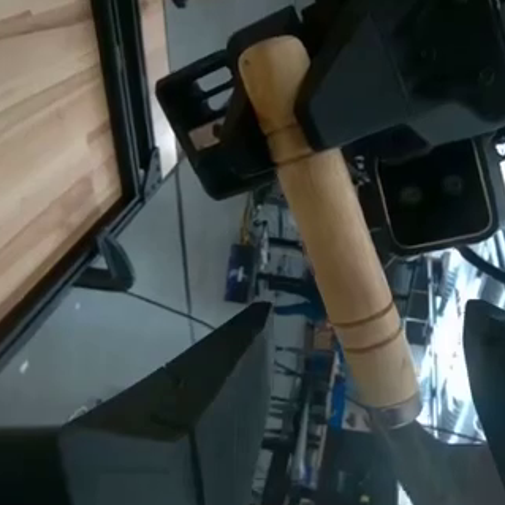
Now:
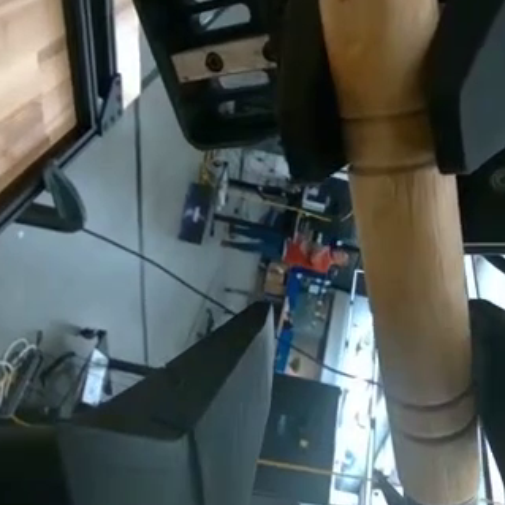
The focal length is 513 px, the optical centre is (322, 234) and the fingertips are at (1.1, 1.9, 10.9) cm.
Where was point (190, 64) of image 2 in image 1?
[202, 135]
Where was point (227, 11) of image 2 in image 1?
[225, 94]
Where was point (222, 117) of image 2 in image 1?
[238, 178]
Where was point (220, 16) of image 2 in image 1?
[222, 98]
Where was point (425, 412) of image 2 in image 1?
[354, 327]
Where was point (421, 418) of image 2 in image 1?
[353, 332]
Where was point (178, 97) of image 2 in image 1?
[197, 161]
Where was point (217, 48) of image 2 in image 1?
[219, 120]
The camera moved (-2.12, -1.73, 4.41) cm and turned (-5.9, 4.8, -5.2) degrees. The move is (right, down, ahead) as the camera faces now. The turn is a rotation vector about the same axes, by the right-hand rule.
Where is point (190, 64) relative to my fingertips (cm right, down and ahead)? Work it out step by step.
Match in image 1: (202, 135)
Lens distortion: small
With the camera's turn undone = (202, 135) rotated by (5.9, -4.8, 5.2) degrees = (164, 63)
Shift in x = 164 - 190 = -26 px
Pixels from centre = 164 - 322 = -158 px
Depth = (focal length × move right - pixels from centre × move ahead) / shift = (513 × (-2.12) - (-158) × 4.41) / (-26) = (-1087.56 - (-696.78)) / (-26) = -390.78 / (-26) = 15.0 cm
Right of the camera = (x - centre x) × depth / focal length = (190 - 322) × 15.0 / 513 = -3.9 cm
Down from the camera = (y - centre y) × depth / focal length = (64 - 234) × 15.0 / 513 = -5.0 cm
Offset = (right, down, depth) - fingertips = (-3.9, -5.0, 15.0) - (1.1, 1.9, 10.9) = (-5.0, -6.9, 4.1) cm
Between the fingers? no
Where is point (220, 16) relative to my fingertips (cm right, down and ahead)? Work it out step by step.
Match in image 1: (222, 98)
Lens distortion: small
With the camera's turn undone = (222, 98) rotated by (5.9, -4.8, 5.2) degrees = (188, 25)
Shift in x = 188 - 220 = -32 px
Pixels from centre = 188 - 322 = -134 px
Depth = (focal length × move right - pixels from centre × move ahead) / shift = (513 × (-2.12) - (-134) × 4.41) / (-32) = (-1087.56 - (-590.94)) / (-32) = -496.62 / (-32) = 15.5 cm
Right of the camera = (x - centre x) × depth / focal length = (220 - 322) × 15.5 / 513 = -3.1 cm
Down from the camera = (y - centre y) × depth / focal length = (16 - 234) × 15.5 / 513 = -6.6 cm
Offset = (right, down, depth) - fingertips = (-3.1, -6.6, 15.5) - (1.1, 1.9, 10.9) = (-4.2, -8.5, 4.6) cm
Between the fingers? no
